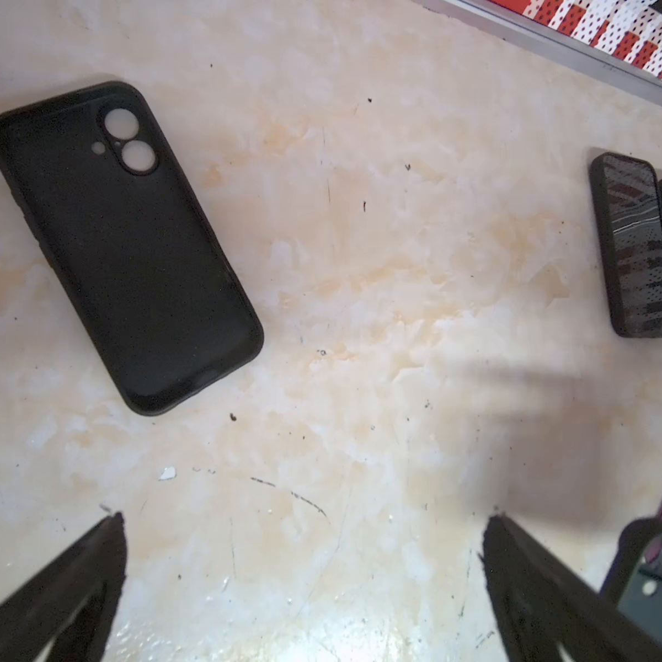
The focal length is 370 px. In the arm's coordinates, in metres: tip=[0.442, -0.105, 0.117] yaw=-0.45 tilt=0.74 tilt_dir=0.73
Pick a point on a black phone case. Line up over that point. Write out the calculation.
Black phone case: pixel (129, 246)
Spot straight below the gripper: (232, 477)
Offset right in the picture ≈ -0.058 m
Offset up in the picture ≈ 0.108 m
Picture right, in the arm's axes = (cos(yaw), sin(yaw)) = (cos(-0.45), sin(-0.45)) = (0.900, -0.435)
Picture up, in the arm's axes = (-sin(yaw), cos(yaw)) = (0.435, 0.900)
Move = offset right × picture right + offset up × picture up = -0.058 × (0.900, -0.435) + 0.108 × (0.435, 0.900) = (-0.005, 0.122) m
Goal = tip + move = (0.442, -0.105) + (-0.005, 0.122) = (0.437, 0.017) m
Distance to move = √((-0.005)² + 0.122²) = 0.122 m
Already lined up (within 0.02 m)? 0.122 ≥ 0.02, so no
